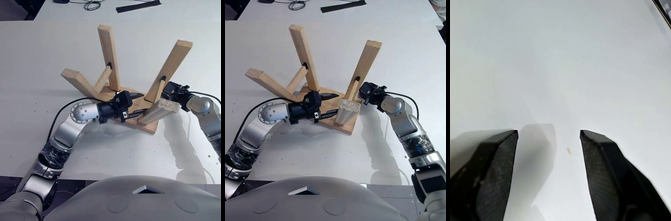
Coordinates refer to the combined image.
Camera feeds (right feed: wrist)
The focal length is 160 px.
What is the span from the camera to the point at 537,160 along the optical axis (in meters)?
0.105

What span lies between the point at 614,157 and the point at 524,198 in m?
0.060

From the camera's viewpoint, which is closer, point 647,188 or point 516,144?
point 647,188

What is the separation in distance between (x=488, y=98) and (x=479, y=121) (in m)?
0.017

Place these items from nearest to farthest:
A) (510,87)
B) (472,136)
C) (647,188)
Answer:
1. (647,188)
2. (472,136)
3. (510,87)

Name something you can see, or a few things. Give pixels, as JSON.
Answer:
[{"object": "table", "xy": [574, 52]}]

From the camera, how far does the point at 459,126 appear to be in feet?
0.284

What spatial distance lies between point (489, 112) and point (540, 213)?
70 mm

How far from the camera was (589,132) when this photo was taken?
10.2 centimetres

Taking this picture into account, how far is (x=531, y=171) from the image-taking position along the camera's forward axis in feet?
0.327

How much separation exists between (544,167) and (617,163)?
57mm

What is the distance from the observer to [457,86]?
0.310ft

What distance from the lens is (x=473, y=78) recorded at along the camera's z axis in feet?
0.336

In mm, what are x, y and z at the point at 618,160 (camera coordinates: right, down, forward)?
(24, 21, 65)

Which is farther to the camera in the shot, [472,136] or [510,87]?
[510,87]

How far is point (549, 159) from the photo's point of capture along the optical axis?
110mm

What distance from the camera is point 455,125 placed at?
0.085 metres

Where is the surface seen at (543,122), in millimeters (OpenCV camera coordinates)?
(-13, 9, 119)
